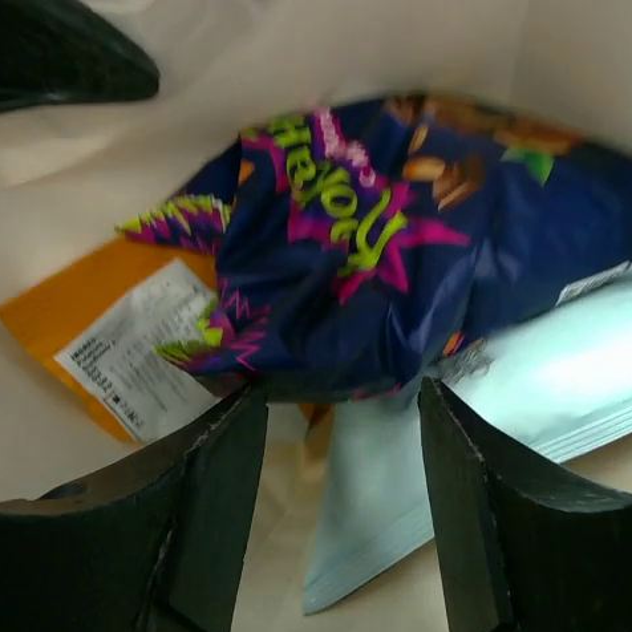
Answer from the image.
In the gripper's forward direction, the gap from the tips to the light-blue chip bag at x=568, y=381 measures 2.9 centimetres.
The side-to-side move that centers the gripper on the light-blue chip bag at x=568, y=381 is 8.4 centimetres to the right.
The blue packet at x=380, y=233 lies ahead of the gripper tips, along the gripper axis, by 6.9 centimetres.
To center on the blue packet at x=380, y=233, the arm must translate right.
